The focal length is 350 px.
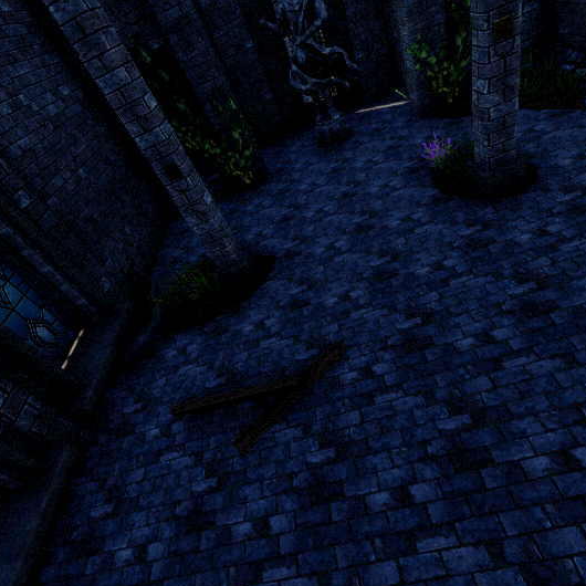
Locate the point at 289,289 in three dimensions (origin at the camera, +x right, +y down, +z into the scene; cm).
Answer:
(-7, -6, 641)

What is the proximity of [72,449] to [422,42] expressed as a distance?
1078cm

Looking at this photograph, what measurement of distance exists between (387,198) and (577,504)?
229 inches

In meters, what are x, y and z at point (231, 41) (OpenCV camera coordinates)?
(-1.82, -7.46, 10.67)

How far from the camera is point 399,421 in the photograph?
396 cm

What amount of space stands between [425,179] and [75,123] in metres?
7.74

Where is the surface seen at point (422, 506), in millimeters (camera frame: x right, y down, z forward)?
(1231, 2028, 3307)

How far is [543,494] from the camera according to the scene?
3.05 meters

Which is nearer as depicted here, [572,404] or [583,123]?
[572,404]

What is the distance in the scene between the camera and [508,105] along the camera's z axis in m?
5.30

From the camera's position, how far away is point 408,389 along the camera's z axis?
4.20 metres

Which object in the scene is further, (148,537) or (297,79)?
(297,79)

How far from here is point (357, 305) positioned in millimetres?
5493

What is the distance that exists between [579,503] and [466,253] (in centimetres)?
347

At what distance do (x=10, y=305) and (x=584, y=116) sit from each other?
423 inches

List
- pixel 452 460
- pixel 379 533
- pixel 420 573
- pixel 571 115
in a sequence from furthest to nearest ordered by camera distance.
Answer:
1. pixel 571 115
2. pixel 452 460
3. pixel 379 533
4. pixel 420 573

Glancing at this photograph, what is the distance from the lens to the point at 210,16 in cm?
1026

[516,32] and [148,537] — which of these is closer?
[148,537]

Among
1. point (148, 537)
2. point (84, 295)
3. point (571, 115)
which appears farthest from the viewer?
point (571, 115)

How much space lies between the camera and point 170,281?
27.0 feet

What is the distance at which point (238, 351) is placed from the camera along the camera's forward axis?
574 cm

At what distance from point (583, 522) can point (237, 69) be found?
12.8 metres

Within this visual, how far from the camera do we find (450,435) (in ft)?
12.1
